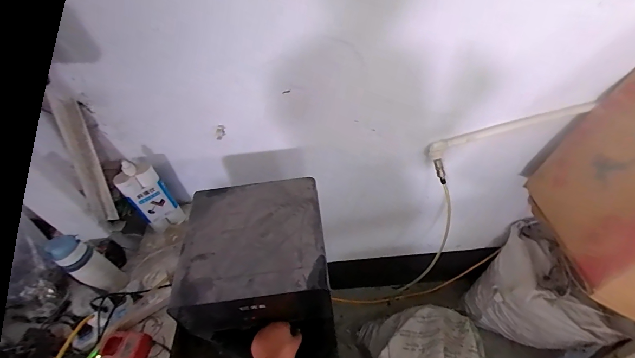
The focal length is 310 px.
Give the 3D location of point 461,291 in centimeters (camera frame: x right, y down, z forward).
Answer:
(68.8, 53.5, 149.6)

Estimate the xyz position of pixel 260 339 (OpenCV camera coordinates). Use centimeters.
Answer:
(-11.8, 33.0, 64.6)

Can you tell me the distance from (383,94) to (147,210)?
2.445 ft

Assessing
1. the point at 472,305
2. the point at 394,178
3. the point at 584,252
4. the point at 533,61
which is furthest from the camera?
the point at 472,305

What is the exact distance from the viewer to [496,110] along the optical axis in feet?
2.71

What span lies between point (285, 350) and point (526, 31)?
0.87 metres

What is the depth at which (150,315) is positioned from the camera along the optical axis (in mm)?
779

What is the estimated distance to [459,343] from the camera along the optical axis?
1236mm

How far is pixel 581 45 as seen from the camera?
0.73 meters

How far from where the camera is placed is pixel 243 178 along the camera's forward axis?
91.8cm

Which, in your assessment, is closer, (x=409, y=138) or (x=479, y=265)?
(x=409, y=138)

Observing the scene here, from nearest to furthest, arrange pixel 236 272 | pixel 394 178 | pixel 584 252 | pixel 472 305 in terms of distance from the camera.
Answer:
pixel 236 272
pixel 584 252
pixel 394 178
pixel 472 305

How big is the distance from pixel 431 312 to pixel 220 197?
107.3 cm

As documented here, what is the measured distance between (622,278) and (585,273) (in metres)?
0.06

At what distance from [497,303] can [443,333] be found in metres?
0.24

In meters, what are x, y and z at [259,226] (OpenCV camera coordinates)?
(-0.127, 0.105, 0.691)

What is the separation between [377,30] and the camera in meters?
0.70

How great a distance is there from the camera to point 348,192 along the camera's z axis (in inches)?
40.85

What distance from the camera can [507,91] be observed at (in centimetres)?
80.0

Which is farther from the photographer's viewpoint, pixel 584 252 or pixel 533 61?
pixel 533 61

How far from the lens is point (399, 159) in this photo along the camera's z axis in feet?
3.09

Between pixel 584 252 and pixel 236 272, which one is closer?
pixel 236 272

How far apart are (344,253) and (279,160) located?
586 mm
